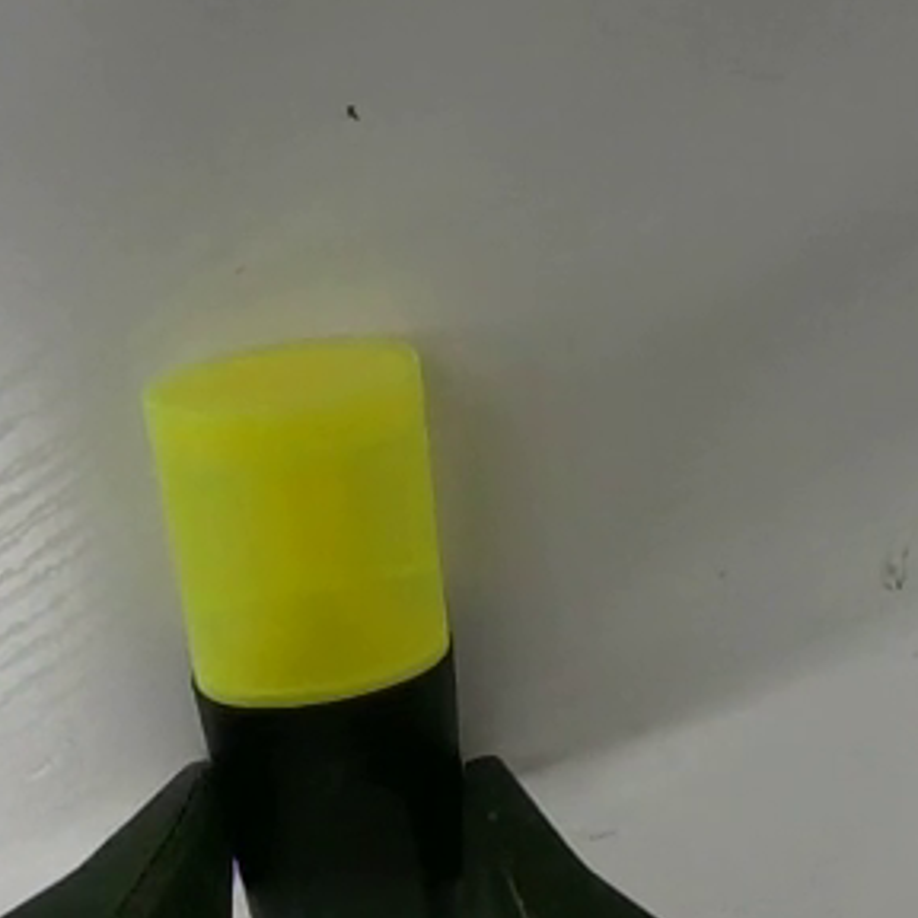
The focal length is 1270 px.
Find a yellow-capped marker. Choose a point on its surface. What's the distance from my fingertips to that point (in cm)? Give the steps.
Where the fingertips would meet: at (347, 791), depth ≈ 14.9 cm
Yellow-capped marker: at (291, 451), depth ≈ 11.4 cm
Forward = object depth − fingertip depth = 11.4 − 14.9 = -3.5 cm
Right of the fingertips ≈ -0.4 cm
Down from the fingertips ≈ -3.5 cm
Total distance = √(forward² + right² + down²) = √((-3.5)² + (-0.4)² + (-3.5)²) = 5.0 cm
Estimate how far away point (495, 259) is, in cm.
12.2
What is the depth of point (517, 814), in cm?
12.1
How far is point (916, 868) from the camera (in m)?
0.170
